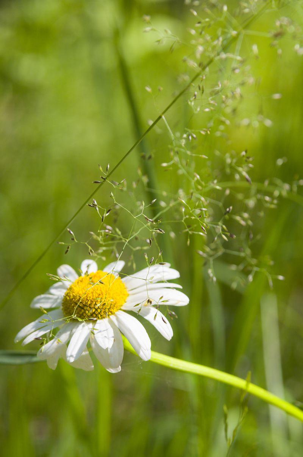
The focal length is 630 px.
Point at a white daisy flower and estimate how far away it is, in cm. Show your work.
Pixel: (102, 314)
Endpoints: (16, 341), (180, 288)
Apparent span = √((180 − 16)² + (341 − 288)²) = 172 px
Real span ≈ 3.9 cm
Depth = focal length × real span / apparent span = 630 × 3.9 / 172 = 14.3 cm
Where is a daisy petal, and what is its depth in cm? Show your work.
Pixel: (156, 297)
Endpoints: (126, 300), (187, 296)
Apparent span = √((187 − 126)² + (300 − 296)²) = 61 px
Real span ≈ 1.4 cm
Depth = focal length × real span / apparent span = 630 × 1.4 / 61 = 14.5 cm
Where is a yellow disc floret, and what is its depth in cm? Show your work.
Pixel: (94, 296)
Endpoints: (62, 306), (125, 287)
Apparent span = √((125 − 62)² + (306 − 287)²) = 66 px
Real span ≈ 1.5 cm
Depth = focal length × real span / apparent span = 630 × 1.5 / 66 = 14.3 cm
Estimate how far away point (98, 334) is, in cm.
13.4
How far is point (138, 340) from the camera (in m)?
0.13
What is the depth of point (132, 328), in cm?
13.6
